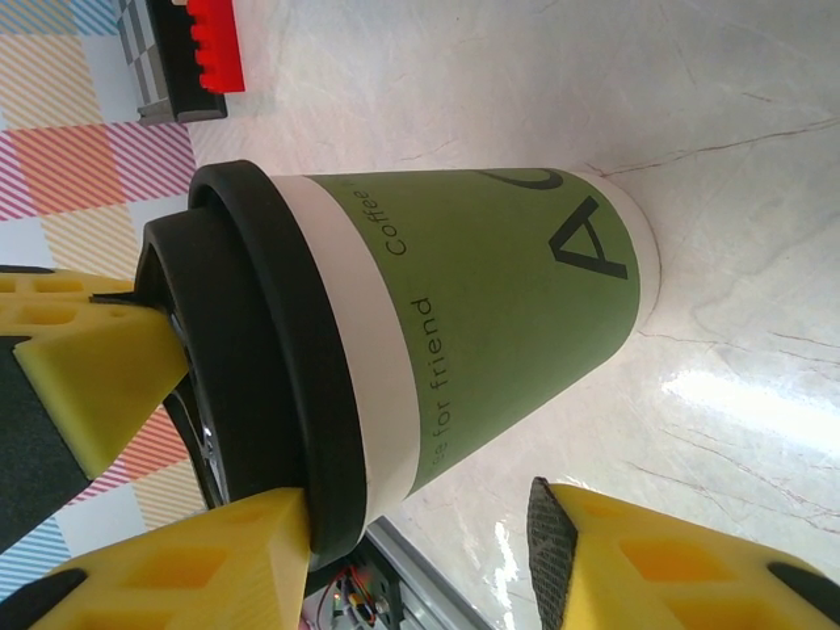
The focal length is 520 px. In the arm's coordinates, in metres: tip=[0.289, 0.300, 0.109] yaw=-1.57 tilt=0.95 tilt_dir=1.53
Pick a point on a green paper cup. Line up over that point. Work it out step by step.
Green paper cup: at (499, 302)
Going straight down, the gripper lands at: (708, 353)
Offset right in the image ≈ -0.013 m
Offset up in the image ≈ 0.029 m
Image right, in the arm's axes = (cos(yaw), sin(yaw)) = (cos(-1.57), sin(-1.57)) = (0.001, -1.000)
Image up, in the arm's axes = (-sin(yaw), cos(yaw)) = (1.000, 0.001)
Move = offset right * image right + offset up * image up = -0.013 * (0.001, -1.000) + 0.029 * (1.000, 0.001) = (0.029, 0.013) m
Goal = tip + move = (0.289, 0.300) + (0.029, 0.013) = (0.318, 0.313) m
Length of the move = sqrt(0.029^2 + 0.013^2) = 0.032 m
Lined up already (within 0.02 m)? 0.032 >= 0.02, so no
